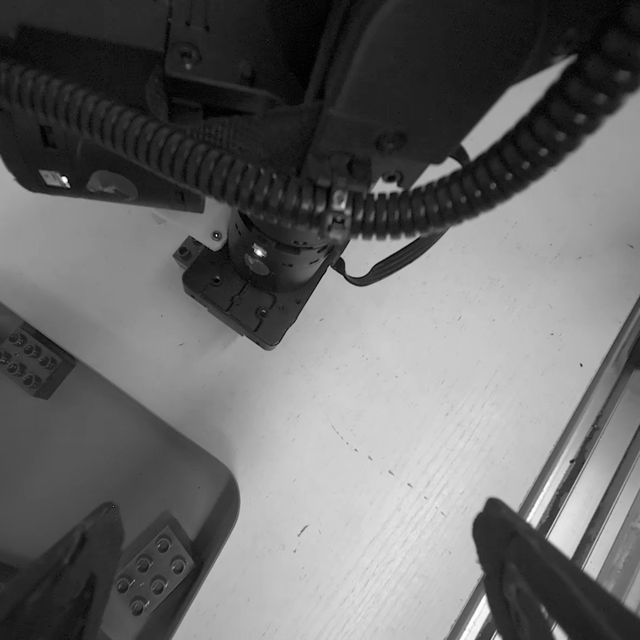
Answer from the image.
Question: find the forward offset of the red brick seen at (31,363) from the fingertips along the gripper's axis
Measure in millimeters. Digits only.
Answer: 170

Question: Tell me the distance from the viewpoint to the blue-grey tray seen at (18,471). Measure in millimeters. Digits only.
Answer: 274

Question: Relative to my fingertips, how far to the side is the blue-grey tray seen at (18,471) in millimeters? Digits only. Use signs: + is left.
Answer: 217

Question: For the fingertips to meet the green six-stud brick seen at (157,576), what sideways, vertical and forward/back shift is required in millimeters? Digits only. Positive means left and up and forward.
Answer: (96, -163, 76)

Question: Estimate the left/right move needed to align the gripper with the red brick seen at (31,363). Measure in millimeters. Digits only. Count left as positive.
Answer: 209

